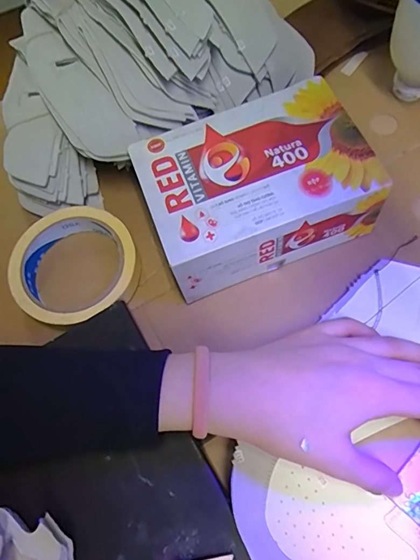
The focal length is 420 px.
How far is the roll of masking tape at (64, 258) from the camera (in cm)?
33.1
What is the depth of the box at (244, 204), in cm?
31.7
